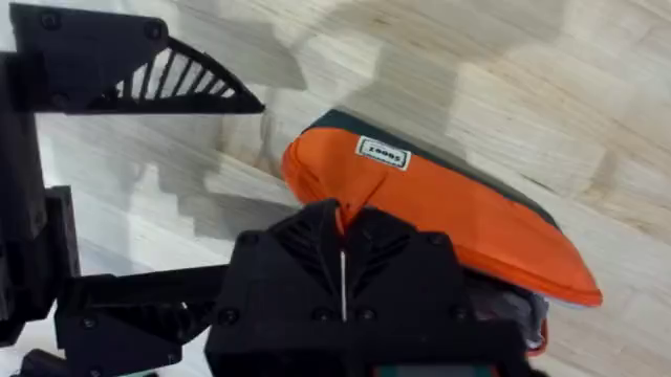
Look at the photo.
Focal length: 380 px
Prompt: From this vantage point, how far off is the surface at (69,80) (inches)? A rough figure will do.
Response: 6

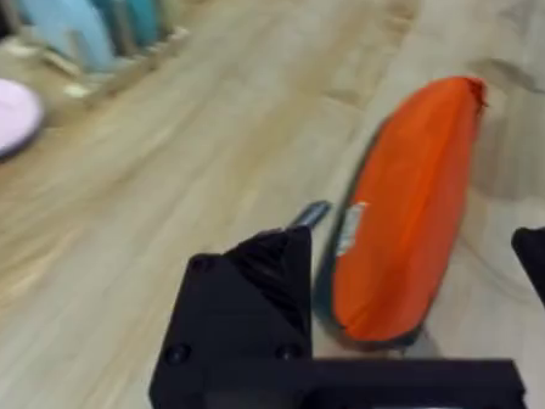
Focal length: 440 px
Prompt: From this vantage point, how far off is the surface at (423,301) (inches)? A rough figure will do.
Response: 10

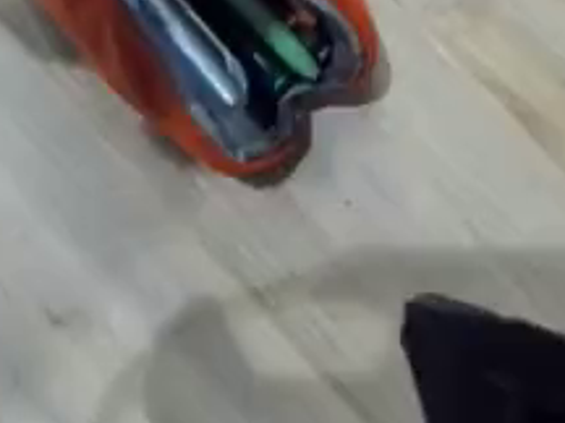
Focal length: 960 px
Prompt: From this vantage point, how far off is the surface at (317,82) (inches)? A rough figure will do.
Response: 15

